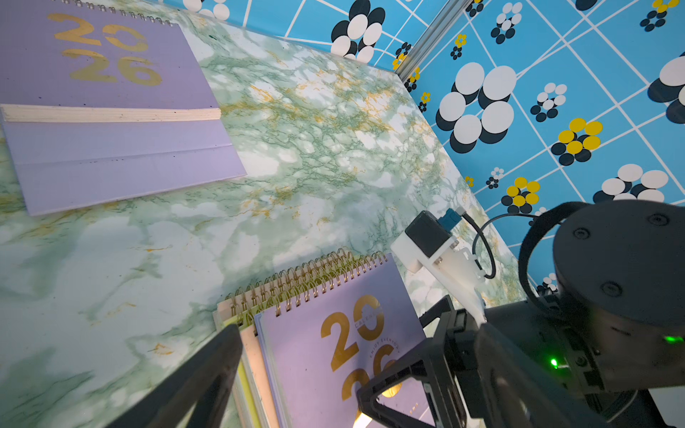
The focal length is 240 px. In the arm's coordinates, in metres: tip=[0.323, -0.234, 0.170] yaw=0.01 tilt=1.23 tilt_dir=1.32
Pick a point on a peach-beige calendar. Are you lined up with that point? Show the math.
Peach-beige calendar: at (259, 366)
Spot straight below the gripper: (266, 365)
Offset right in the picture ~ -0.003 m
Offset up in the picture ~ 0.000 m
Picture right, in the arm's axes = (cos(yaw), sin(yaw)) = (cos(0.01), sin(0.01)) = (1.000, 0.010)
Picture up, in the arm's axes = (-sin(yaw), cos(yaw)) = (-0.010, 1.000)
Move = offset right * picture right + offset up * picture up = -0.003 * (1.000, 0.010) + 0.000 * (-0.010, 1.000) = (-0.003, 0.000) m
Goal = tip + move = (0.323, -0.234) + (-0.003, 0.000) = (0.320, -0.234) m
Distance to move = sqrt((-0.003)**2 + 0.000**2) = 0.003 m
Lined up (within 0.02 m)? 0.003 < 0.02, so yes
